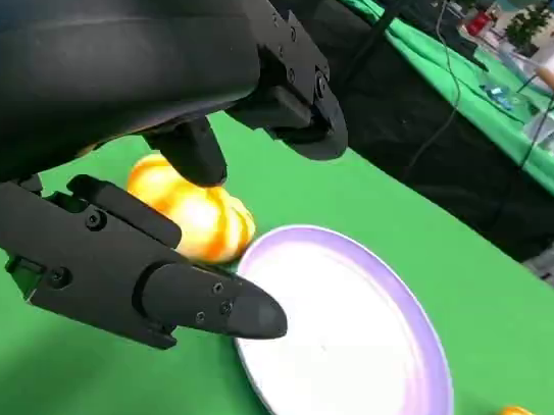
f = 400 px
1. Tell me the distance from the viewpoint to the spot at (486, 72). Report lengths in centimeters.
103.5 centimeters
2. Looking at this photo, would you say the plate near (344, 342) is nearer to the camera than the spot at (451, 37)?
Yes
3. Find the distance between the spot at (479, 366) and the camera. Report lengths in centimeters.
39.0 centimeters
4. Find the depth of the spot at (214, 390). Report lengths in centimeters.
24.9 centimeters
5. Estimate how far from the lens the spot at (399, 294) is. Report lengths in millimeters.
372 millimeters
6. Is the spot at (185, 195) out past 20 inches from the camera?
No
